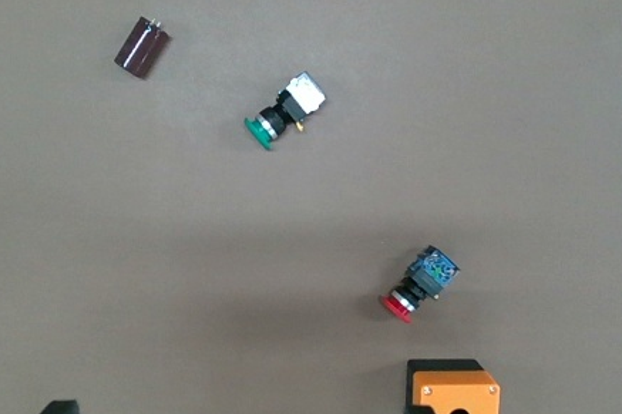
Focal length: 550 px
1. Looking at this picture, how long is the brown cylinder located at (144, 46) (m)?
0.053
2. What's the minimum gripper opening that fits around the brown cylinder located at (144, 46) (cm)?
3.4
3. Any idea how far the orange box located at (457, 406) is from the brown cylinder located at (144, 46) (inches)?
18.1
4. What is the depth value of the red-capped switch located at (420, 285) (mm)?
552
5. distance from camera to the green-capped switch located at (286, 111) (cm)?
52.9
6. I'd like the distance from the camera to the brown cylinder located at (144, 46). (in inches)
20.6
